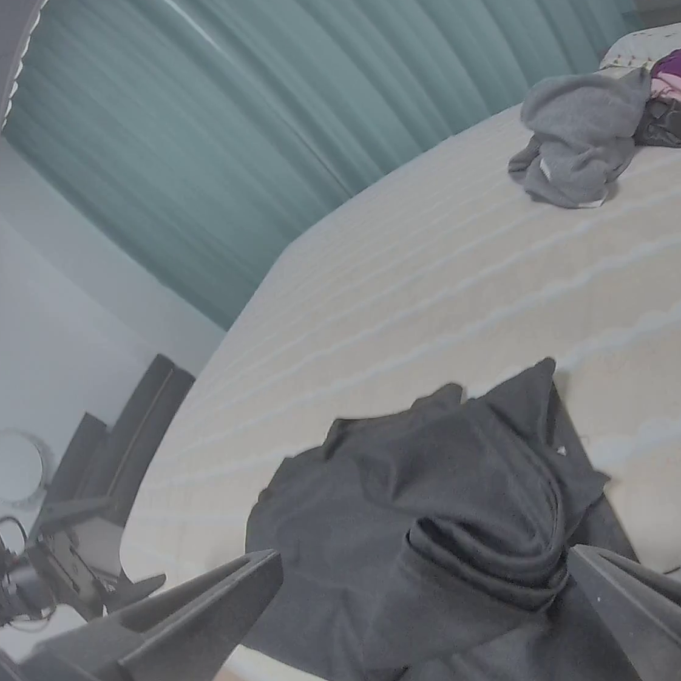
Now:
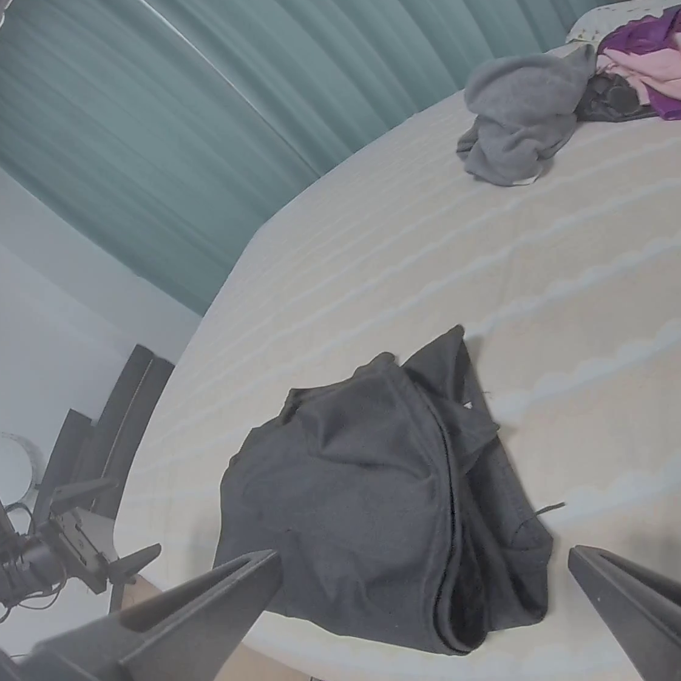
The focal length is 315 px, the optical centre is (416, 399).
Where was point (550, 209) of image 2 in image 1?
[625, 234]
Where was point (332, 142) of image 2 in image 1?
[365, 162]
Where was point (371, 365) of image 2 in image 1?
[436, 397]
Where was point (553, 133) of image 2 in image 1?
[615, 156]
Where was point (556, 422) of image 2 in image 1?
[666, 473]
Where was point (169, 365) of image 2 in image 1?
[190, 378]
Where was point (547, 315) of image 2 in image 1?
[642, 350]
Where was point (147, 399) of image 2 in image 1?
[164, 409]
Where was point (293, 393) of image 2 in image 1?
[338, 423]
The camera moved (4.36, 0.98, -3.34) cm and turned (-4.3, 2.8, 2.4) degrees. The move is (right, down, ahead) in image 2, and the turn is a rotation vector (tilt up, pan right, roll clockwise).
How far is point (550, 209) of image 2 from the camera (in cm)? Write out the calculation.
Match in image 1: (625, 234)
Lens distortion: too large to triangulate
Depth by eye ≈ 27.0 cm
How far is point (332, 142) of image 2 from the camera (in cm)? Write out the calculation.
Match in image 1: (365, 162)
Lens distortion: too large to triangulate
Depth by eye ≈ 123.4 cm
